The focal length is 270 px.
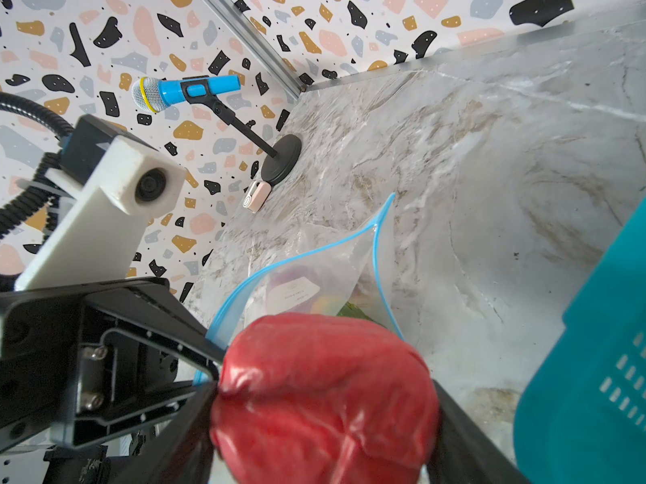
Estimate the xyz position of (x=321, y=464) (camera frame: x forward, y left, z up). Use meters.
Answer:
(0.074, 0.001, -0.057)

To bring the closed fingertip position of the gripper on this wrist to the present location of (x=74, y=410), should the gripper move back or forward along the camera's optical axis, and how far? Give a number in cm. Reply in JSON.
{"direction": "forward", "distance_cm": 2.2}

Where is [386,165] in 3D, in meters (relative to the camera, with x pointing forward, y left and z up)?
(0.369, -0.085, 0.098)

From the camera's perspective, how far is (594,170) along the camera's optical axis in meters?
0.212

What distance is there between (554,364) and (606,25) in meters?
0.331

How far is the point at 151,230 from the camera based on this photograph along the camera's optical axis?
63.7 cm

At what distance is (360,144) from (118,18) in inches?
20.61

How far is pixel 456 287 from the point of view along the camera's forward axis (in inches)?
9.69

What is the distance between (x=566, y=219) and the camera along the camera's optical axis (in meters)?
0.212

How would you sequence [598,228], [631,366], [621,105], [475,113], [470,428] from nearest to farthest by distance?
[470,428], [631,366], [598,228], [621,105], [475,113]

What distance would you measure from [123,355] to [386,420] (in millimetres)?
124

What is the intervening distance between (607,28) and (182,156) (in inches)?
27.60

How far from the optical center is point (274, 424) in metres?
0.076

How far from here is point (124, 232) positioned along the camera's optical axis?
14.1cm

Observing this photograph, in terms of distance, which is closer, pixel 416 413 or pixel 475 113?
pixel 416 413

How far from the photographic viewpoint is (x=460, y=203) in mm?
275

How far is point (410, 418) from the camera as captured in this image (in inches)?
2.94

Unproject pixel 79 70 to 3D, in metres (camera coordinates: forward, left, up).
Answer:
(0.502, 0.458, 0.302)

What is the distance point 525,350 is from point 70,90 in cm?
77.2

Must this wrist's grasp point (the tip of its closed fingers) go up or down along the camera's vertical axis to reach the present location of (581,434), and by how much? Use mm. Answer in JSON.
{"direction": "down", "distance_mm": 19}

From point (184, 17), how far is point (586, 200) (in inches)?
28.64

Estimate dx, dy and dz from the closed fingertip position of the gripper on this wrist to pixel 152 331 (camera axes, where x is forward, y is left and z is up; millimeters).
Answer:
(30, 76, 11)

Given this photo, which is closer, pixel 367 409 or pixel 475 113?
pixel 367 409

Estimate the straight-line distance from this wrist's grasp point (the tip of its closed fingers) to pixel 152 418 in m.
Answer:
0.087

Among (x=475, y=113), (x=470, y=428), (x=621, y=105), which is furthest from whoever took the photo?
(x=475, y=113)

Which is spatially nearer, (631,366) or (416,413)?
(416,413)

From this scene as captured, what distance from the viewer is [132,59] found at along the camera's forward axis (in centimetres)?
53.7
